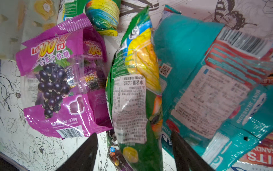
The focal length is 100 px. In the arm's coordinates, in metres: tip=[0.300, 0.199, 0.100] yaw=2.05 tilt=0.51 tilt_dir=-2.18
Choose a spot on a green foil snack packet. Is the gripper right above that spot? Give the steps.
Green foil snack packet: at (133, 96)
Where the gripper would land: (132, 138)
Offset right in the picture ≈ 0.002 m
Offset up in the picture ≈ 0.039 m
Picture right, in the arm's axes = (cos(yaw), sin(yaw)) = (cos(2.05), sin(2.05)) = (-0.461, 0.887)
Picture up, in the arm's axes = (-sin(yaw), cos(yaw)) = (-0.887, -0.461)
Move = offset right * picture right + offset up * picture up = 0.002 * (-0.461, 0.887) + 0.039 * (-0.887, -0.461) = (-0.036, -0.016) m
Goal = tip + move = (0.300, 0.199) + (-0.036, -0.016) = (0.264, 0.183) m
Distance to move = sqrt((-0.036)^2 + (-0.016)^2) = 0.039 m
Lined up (within 0.02 m)? 0.039 >= 0.02, so no
